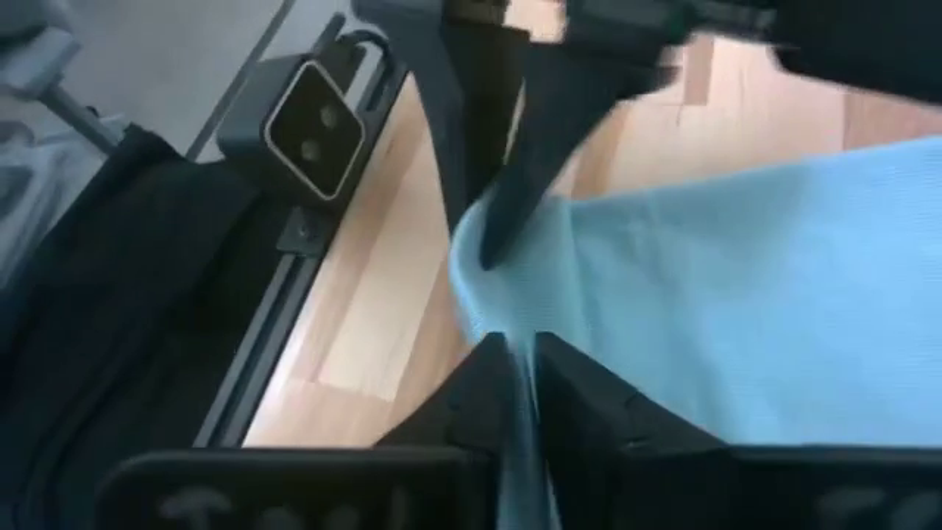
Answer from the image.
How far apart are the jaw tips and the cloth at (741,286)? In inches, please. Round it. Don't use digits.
Three inches
